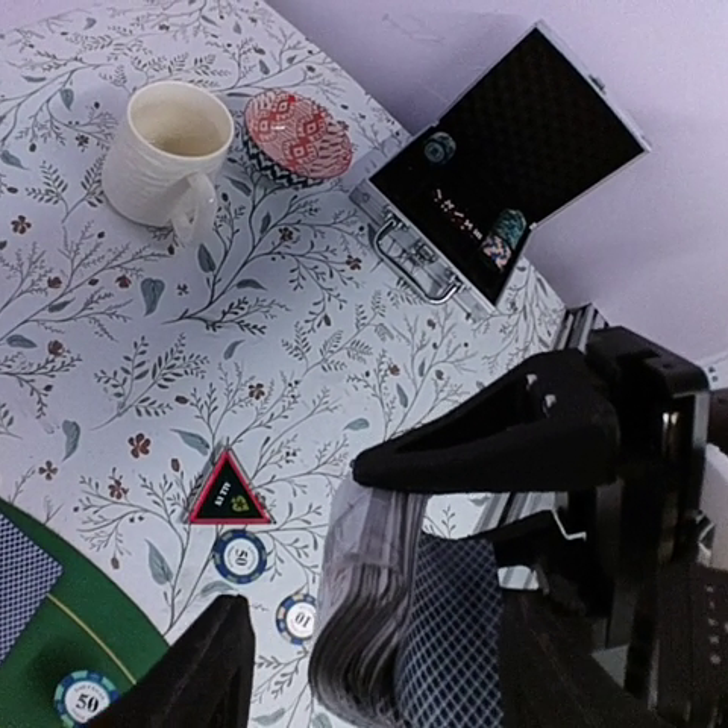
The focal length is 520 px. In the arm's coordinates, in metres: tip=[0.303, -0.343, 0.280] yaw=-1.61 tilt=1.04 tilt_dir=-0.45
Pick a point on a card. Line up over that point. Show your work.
Card: pixel (0, 577)
Where the gripper would land: (373, 619)
Offset right in the picture ≈ -0.097 m
Offset up in the picture ≈ -0.007 m, ignoring height (the point only appears above the landing spot because of the viewpoint)
Picture right, in the arm's axes = (cos(yaw), sin(yaw)) = (cos(-1.61), sin(-1.61)) = (-0.039, -0.999)
Picture up, in the arm's axes = (-sin(yaw), cos(yaw)) = (0.999, -0.039)
Move = offset right × picture right + offset up × picture up = -0.097 × (-0.039, -0.999) + (-0.007) × (0.999, -0.039) = (-0.003, 0.097) m
Goal = tip + move = (0.303, -0.343) + (-0.003, 0.097) = (0.300, -0.246) m
Distance to move = √((-0.003)² + 0.097²) = 0.097 m
Lined up already (within 0.02 m)? 0.097 ≥ 0.02, so no
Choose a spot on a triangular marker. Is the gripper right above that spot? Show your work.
Triangular marker: pixel (225, 504)
Where the gripper would land: (373, 619)
Offset right in the picture ≈ 0.052 m, ignoring height (the point only appears left of the landing spot because of the viewpoint)
Offset up in the picture ≈ 0.069 m
Picture right, in the arm's axes = (cos(yaw), sin(yaw)) = (cos(-1.61), sin(-1.61)) = (-0.039, -0.999)
Picture up, in the arm's axes = (-sin(yaw), cos(yaw)) = (0.999, -0.039)
Move = offset right × picture right + offset up × picture up = 0.052 × (-0.039, -0.999) + 0.069 × (0.999, -0.039) = (0.067, -0.055) m
Goal = tip + move = (0.303, -0.343) + (0.067, -0.055) = (0.370, -0.398) m
Distance to move = √(0.067² + (-0.055)²) = 0.087 m
Lined up (within 0.02 m)? 0.087 ≥ 0.02, so no
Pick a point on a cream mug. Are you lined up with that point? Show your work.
Cream mug: pixel (175, 135)
Where the gripper would land: (373, 619)
Offset right in the picture ≈ -0.054 m
Offset up in the picture ≈ 0.356 m
Picture right, in the arm's axes = (cos(yaw), sin(yaw)) = (cos(-1.61), sin(-1.61)) = (-0.039, -0.999)
Picture up, in the arm's axes = (-sin(yaw), cos(yaw)) = (0.999, -0.039)
Move = offset right × picture right + offset up × picture up = -0.054 × (-0.039, -0.999) + 0.356 × (0.999, -0.039) = (0.358, 0.040) m
Goal = tip + move = (0.303, -0.343) + (0.358, 0.040) = (0.661, -0.303) m
Distance to move = √(0.358² + 0.040²) = 0.360 m
Lined up (within 0.02 m)? 0.360 ≥ 0.02, so no
